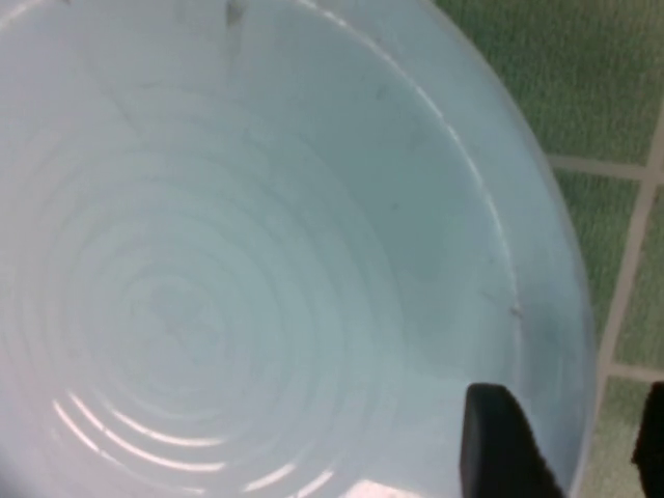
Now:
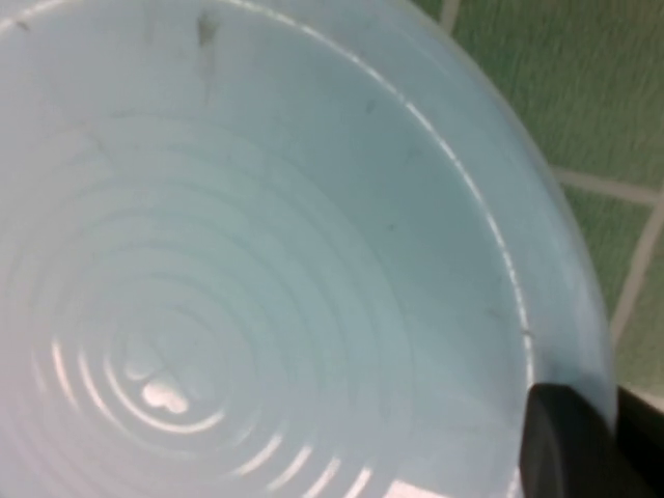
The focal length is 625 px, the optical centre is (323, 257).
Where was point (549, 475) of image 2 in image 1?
on the gripper
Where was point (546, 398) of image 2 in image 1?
on the gripper
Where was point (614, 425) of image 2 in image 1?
on the gripper
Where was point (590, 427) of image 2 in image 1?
on the gripper
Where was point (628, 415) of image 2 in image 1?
on the gripper
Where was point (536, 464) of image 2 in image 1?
on the gripper
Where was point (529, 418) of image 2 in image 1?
on the gripper
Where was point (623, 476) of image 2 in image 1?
on the gripper
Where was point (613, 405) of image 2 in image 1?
on the gripper
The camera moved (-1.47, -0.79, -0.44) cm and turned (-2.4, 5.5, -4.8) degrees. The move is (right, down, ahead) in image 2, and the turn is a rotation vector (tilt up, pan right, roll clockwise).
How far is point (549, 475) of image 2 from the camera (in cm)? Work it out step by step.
Match in image 1: it moves with the camera, so can't triangulate
Depth by eye ≈ 9.5 cm
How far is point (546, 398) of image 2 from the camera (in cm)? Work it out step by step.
Match in image 1: it moves with the camera, so can't triangulate
Depth by eye ≈ 10.5 cm
